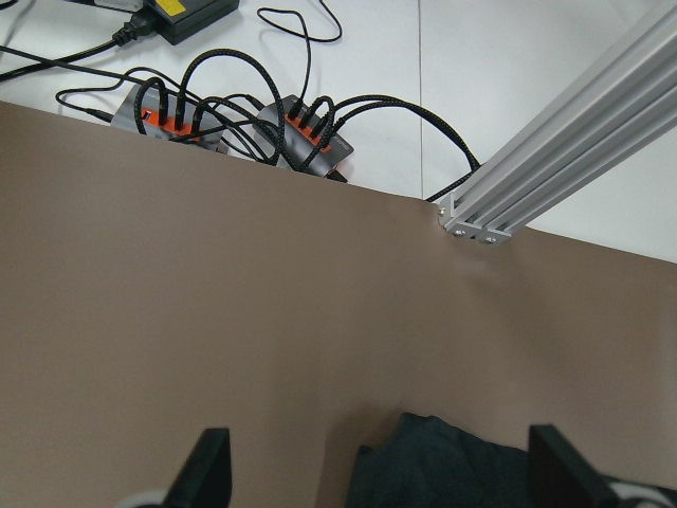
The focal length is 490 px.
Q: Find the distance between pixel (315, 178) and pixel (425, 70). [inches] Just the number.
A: 12.5
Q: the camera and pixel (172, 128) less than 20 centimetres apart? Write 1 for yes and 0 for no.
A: 0
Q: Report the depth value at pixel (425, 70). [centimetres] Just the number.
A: 65.4
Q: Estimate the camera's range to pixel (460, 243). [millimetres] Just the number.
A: 458
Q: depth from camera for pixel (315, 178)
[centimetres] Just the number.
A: 42.8
